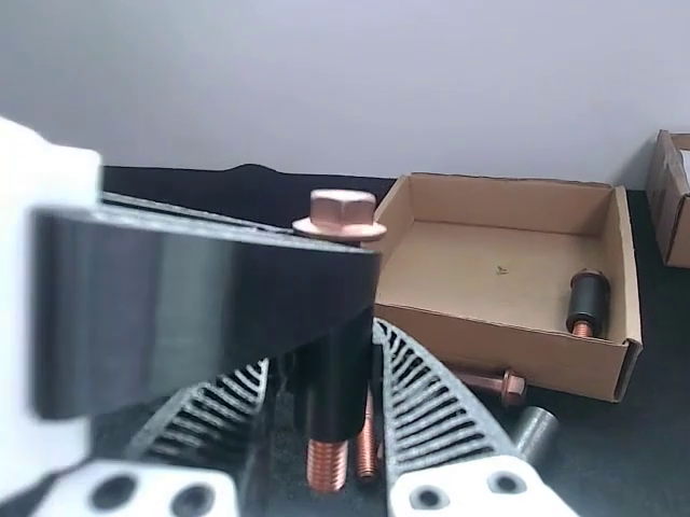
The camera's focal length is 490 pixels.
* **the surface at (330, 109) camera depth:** 17.4 inches
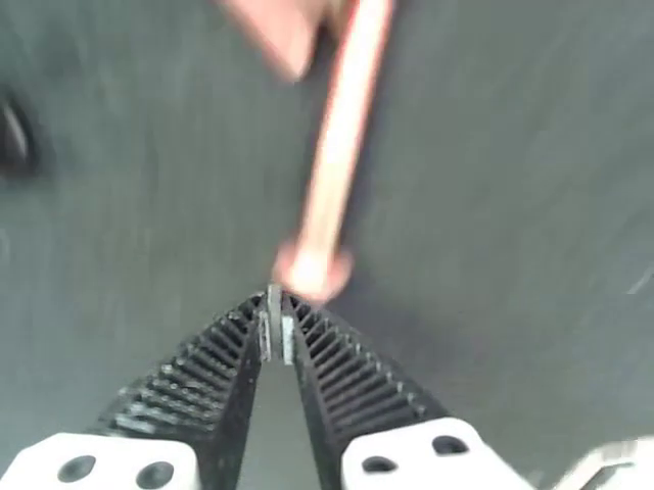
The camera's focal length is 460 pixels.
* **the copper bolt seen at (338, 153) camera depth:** 3.9 inches
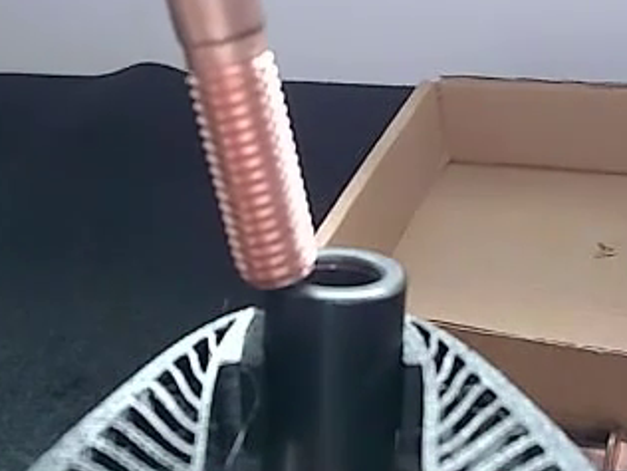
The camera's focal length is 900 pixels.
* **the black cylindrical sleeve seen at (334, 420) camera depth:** 4.7 inches
